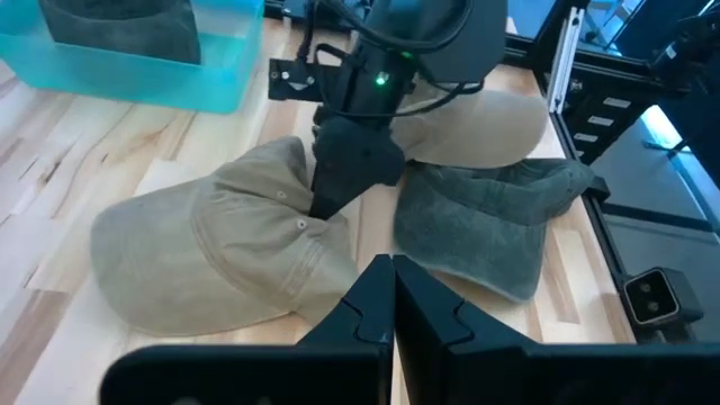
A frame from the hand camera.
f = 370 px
1. From what you can see, is the tan hat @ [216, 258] narrow enough to fit between fingers opened to 0.3 m?
Yep.
2. camera frame: the location of the tan hat @ [216, 258] relative to the teal bin @ [96, 72], as left/right, up/down, forward/back distances? (in m) Roughly is fine.
0.17 m to the right, 0.18 m down, 0.10 m back.
